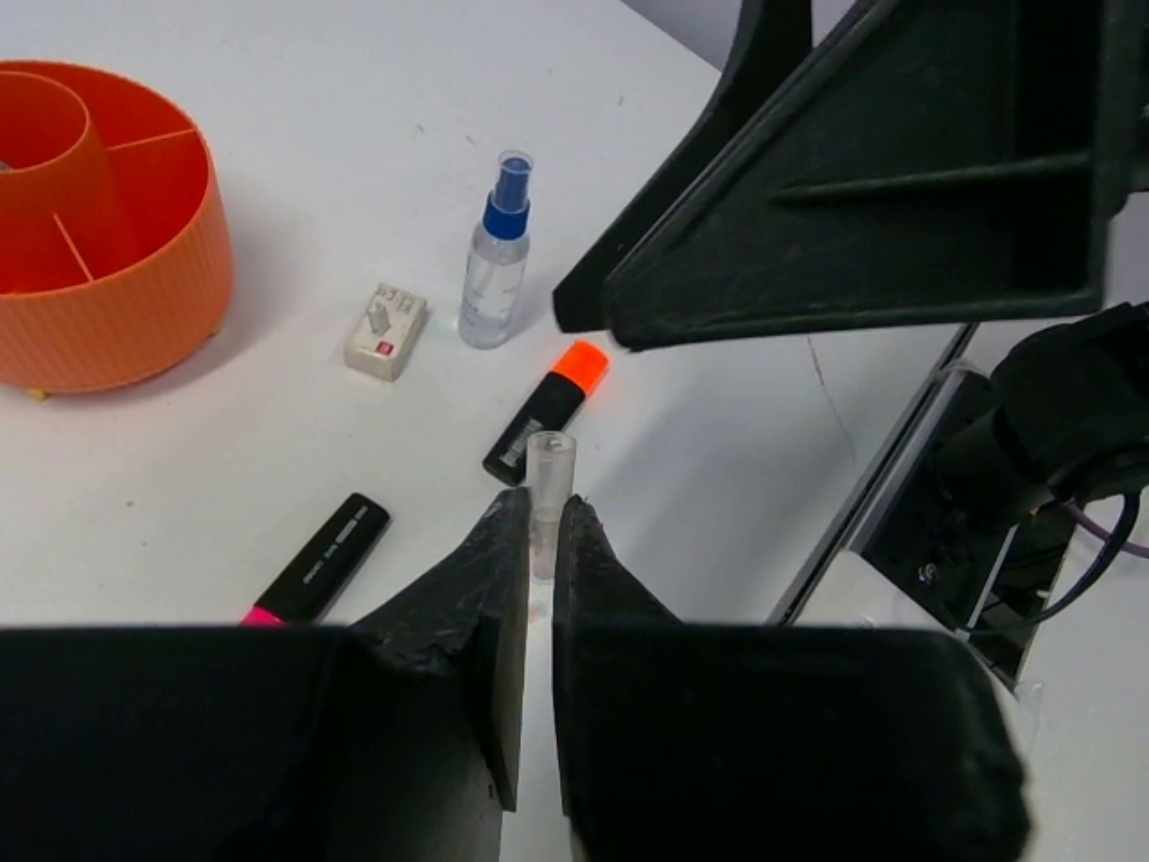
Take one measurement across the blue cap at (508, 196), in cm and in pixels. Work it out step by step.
True span ≈ 4.2 cm
Edge pixels: (502, 237), (515, 152)
Span in the image = √((515 - 502)² + (237 - 152)²) = 86 px
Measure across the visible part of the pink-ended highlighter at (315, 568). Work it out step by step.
True span ≈ 2.6 cm
Edge pixels: (299, 554), (339, 590)
Span in the image = √((339 - 299)² + (590 - 554)²) = 54 px
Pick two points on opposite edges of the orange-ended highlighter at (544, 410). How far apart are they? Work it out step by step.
True span ≈ 2.6 cm
Edge pixels: (529, 399), (565, 426)
Span in the image = √((565 - 529)² + (426 - 399)²) = 45 px
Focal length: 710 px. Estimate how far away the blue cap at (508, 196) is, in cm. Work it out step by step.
Distance = focal length · true span / span in the image = 710 · 4.2 / 86 = 34.7 cm
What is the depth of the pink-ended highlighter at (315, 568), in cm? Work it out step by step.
Distance = focal length · true span / span in the image = 710 · 2.6 / 54 = 34.2 cm
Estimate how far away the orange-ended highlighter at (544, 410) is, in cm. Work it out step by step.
Distance = focal length · true span / span in the image = 710 · 2.6 / 45 = 41.0 cm
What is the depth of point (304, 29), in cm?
54.2
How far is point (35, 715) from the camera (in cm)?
3.2
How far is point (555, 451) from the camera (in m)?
0.145
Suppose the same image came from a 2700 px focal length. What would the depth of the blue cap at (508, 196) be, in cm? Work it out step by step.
Distance = focal length · true span / span in the image = 2700 · 4.2 / 86 = 131.9 cm
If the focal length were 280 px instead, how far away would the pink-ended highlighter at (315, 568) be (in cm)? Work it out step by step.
Distance = focal length · true span / span in the image = 280 · 2.6 / 54 = 13.5 cm
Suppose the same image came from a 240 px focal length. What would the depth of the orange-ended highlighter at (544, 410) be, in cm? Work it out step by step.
Distance = focal length · true span / span in the image = 240 · 2.6 / 45 = 13.9 cm
